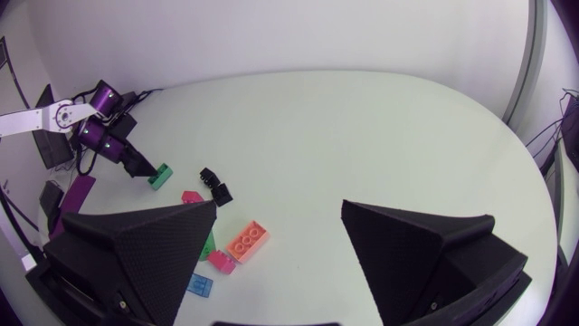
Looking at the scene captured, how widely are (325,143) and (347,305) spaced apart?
30.6cm

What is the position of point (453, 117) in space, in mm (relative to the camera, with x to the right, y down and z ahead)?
(448, -92, 393)

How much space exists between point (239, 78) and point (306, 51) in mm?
272

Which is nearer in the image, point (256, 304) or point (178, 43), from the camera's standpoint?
point (256, 304)

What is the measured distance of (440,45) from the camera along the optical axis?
454 mm

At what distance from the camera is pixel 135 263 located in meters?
0.04

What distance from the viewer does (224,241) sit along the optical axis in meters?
0.31

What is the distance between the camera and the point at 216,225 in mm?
333

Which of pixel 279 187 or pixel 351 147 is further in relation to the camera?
pixel 351 147

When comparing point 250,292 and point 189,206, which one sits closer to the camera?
point 189,206

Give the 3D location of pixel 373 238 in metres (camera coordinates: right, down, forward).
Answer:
(0.040, 0.038, 0.078)

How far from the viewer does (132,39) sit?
0.67 metres

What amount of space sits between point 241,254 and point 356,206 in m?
0.24

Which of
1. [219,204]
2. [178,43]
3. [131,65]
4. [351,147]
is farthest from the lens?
[131,65]

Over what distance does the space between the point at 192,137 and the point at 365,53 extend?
591mm

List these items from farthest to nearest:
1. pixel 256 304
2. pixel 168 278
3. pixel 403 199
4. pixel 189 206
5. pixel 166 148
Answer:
pixel 166 148
pixel 403 199
pixel 256 304
pixel 189 206
pixel 168 278

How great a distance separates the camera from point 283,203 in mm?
342

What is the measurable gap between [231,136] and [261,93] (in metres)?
0.20

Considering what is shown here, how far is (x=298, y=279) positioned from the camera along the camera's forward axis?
0.25 m

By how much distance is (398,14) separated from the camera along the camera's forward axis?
1.437 feet

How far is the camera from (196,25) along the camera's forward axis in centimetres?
61.0

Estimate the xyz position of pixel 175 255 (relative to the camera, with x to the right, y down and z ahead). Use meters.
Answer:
(-0.042, 0.041, 0.066)

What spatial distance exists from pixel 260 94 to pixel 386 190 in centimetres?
45.3
